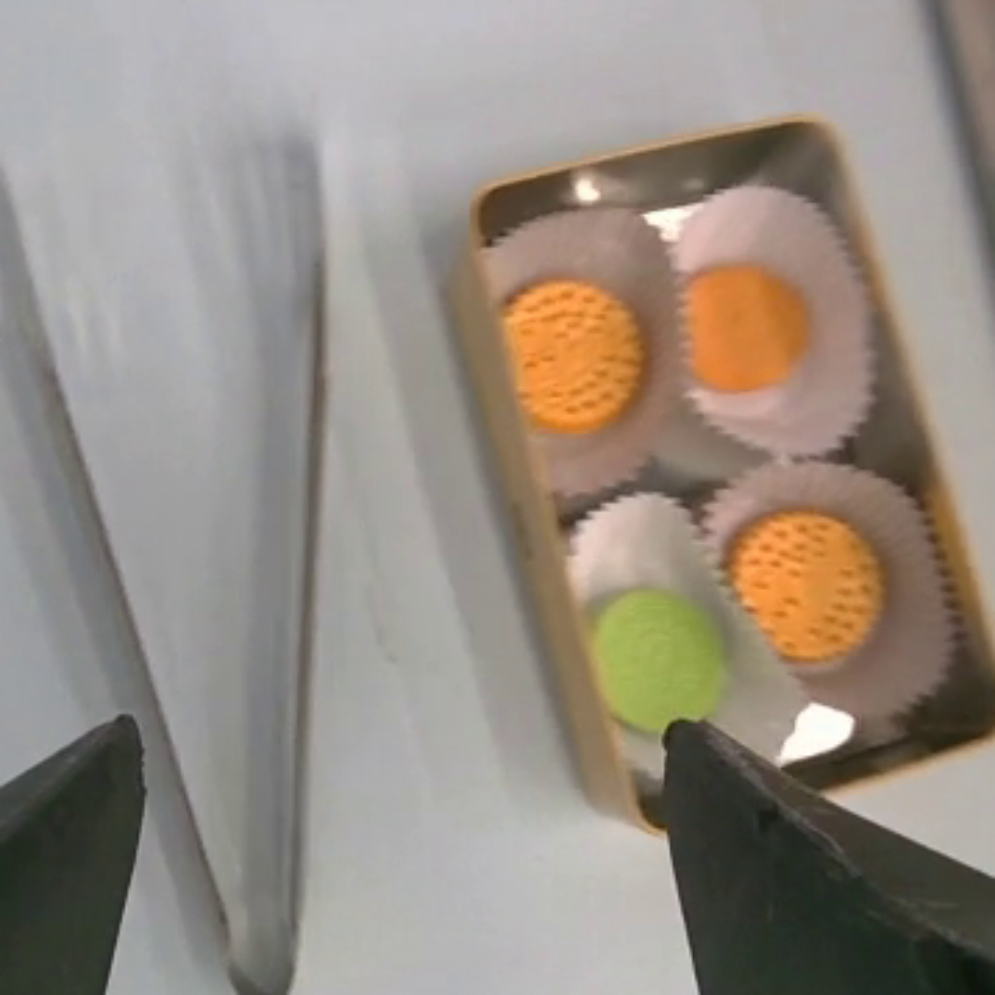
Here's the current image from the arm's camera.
Would you say the round orange cookie seen at (573, 334) is to the right of my fingertips?
Answer: yes
Should the green cookie seen at (660, 651) go left or right if it is to be horizontally centred in this photo?
Answer: left
For reaching the round orange cookie seen at (573, 334), does the green cookie seen at (660, 651) go up or down in the picture?
Answer: up
moving the gripper 0.1 metres forward: do the fingertips end up short of the round orange cookie seen at (573, 334)?
Answer: yes
Would 0.2 metres of travel straight ahead put the fingertips further forward than the green cookie seen at (660, 651)?
Answer: yes
